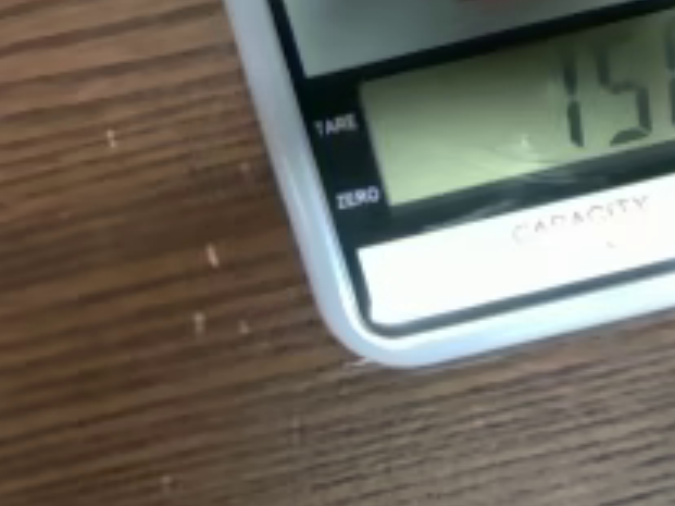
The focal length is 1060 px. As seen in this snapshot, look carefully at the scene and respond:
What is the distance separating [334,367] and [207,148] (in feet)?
0.128

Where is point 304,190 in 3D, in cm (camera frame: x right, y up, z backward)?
(-0.4, 0.8, -14.5)

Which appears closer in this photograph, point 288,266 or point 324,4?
point 324,4

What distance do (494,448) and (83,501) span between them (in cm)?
6.6

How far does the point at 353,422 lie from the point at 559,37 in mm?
71

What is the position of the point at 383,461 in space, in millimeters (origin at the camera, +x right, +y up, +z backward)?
(8, -33, -173)

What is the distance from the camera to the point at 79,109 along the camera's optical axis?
0.535 ft

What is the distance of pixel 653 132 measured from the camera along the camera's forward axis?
138mm

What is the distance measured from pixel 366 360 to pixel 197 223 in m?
0.034

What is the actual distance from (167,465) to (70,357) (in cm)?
2.3

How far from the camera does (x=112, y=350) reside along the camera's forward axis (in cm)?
17.3

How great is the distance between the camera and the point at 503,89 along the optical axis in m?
0.137

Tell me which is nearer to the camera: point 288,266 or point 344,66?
point 344,66

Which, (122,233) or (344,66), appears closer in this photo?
(344,66)

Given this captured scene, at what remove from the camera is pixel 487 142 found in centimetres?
14.0

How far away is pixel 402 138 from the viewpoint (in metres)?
0.141

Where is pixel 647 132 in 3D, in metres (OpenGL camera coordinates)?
(0.042, 0.016, -0.138)

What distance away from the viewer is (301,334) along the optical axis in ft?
0.555

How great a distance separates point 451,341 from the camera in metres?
0.152

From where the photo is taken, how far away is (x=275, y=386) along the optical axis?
0.564 feet
